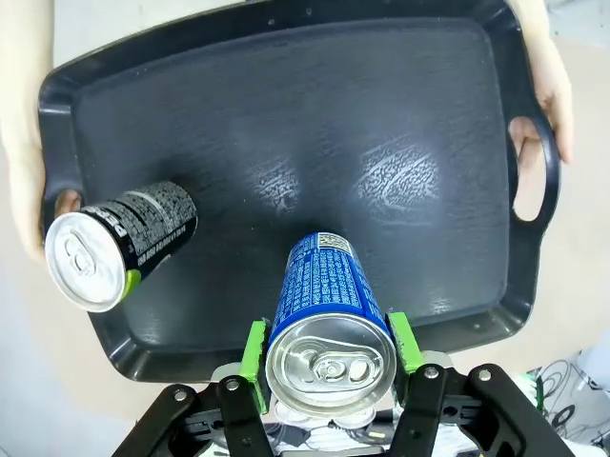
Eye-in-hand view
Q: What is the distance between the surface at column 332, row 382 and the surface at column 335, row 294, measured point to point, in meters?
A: Looks like 0.034 m.
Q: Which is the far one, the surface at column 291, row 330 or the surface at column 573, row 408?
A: The surface at column 573, row 408, I'd say.
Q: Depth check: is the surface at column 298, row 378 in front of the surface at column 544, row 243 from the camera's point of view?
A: yes
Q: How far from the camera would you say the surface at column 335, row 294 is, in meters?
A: Roughly 0.133 m from the viewpoint.
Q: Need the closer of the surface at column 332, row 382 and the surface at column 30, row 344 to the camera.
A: The surface at column 332, row 382 is closer to the camera.
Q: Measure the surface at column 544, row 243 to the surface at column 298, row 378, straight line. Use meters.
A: That's roughly 0.509 m.
